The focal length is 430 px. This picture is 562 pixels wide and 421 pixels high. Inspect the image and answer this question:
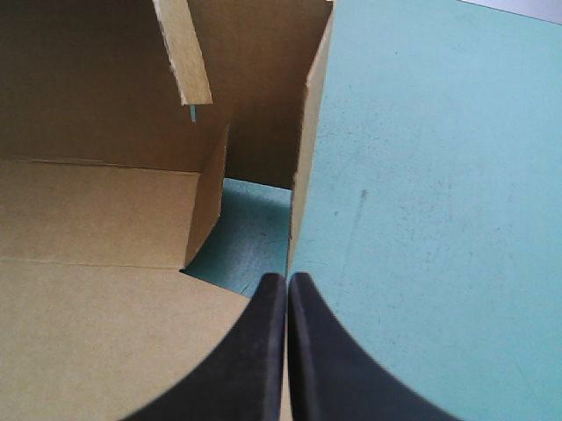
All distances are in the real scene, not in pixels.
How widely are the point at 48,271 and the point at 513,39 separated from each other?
23.70 inches

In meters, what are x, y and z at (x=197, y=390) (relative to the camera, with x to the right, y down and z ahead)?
(-0.013, 0.031, 0.067)

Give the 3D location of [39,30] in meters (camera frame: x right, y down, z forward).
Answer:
(-0.137, -0.091, 0.249)

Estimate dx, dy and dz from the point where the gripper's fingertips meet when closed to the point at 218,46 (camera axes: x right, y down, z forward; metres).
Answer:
(-0.036, -0.114, 0.125)

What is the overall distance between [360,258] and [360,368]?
325mm

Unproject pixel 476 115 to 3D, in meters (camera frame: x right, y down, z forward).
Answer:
(0.223, -0.085, 0.497)

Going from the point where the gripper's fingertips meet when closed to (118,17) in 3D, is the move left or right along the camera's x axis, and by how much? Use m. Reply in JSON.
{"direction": "left", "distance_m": 0.089}

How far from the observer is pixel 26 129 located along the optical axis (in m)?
0.344

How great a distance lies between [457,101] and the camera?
506 mm

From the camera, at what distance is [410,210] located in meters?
0.423

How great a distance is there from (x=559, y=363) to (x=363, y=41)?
1.310ft

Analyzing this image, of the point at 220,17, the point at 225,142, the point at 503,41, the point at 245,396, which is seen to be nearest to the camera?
the point at 245,396

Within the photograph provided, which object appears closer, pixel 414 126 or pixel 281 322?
pixel 281 322

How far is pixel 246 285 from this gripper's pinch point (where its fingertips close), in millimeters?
254

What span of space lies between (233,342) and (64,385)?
29.0 cm

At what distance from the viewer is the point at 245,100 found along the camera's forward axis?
28.7 cm

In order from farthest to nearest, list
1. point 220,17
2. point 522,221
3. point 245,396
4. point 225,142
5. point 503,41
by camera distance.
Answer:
point 503,41 → point 522,221 → point 225,142 → point 220,17 → point 245,396

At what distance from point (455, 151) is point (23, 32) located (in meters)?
0.401

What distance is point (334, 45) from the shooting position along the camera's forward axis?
0.540 meters

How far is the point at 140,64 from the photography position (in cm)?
26.8

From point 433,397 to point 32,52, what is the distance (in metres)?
0.369

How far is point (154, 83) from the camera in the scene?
284 millimetres

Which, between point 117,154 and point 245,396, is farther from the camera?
point 117,154

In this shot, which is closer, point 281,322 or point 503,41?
point 281,322

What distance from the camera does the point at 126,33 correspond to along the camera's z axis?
247 mm

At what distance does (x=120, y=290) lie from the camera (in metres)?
0.349

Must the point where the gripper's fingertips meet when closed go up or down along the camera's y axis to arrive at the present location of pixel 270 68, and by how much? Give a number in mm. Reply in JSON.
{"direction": "up", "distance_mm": 104}
